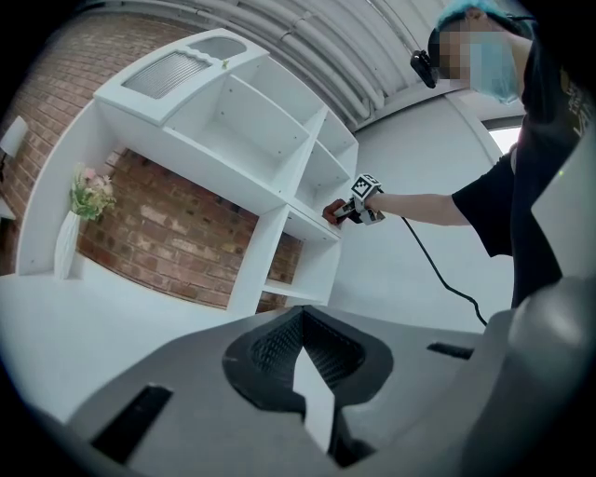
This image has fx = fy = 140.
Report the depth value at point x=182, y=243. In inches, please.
It's 18.6 in away.
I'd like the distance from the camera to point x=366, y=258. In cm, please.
Roughly 80.9 cm.
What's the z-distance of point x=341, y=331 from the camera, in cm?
Depth: 6.8 cm.
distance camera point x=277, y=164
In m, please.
About 0.675 m.
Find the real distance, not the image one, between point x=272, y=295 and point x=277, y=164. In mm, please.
Just about 692 mm.
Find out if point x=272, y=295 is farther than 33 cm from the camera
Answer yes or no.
yes
